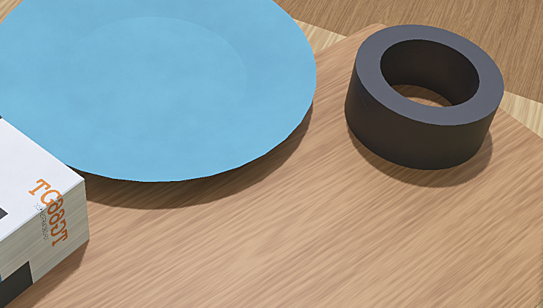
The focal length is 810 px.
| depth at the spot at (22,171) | 19.1 inches |
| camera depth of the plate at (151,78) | 25.1 inches |
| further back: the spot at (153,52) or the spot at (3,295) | the spot at (153,52) |
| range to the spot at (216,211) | 22.0 inches |
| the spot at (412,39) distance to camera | 25.1 inches |
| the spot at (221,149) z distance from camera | 22.9 inches |
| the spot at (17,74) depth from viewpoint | 24.0 inches |
